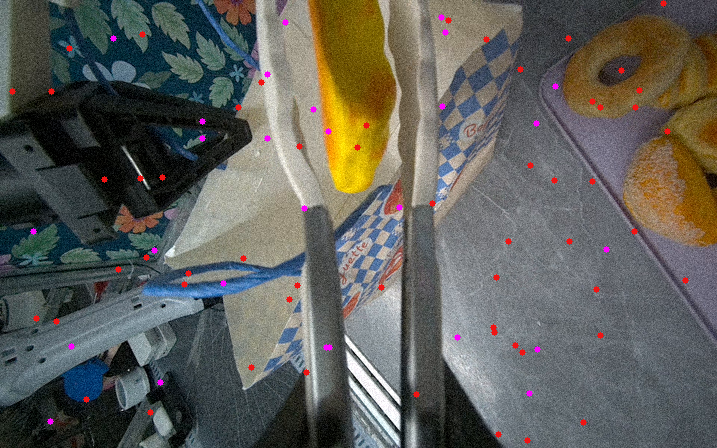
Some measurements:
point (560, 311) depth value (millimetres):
338
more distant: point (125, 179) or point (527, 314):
point (527, 314)
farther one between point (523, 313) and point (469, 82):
point (523, 313)
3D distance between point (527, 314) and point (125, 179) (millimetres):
441
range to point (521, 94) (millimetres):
362
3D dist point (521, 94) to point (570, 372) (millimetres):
362
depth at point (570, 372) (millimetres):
332
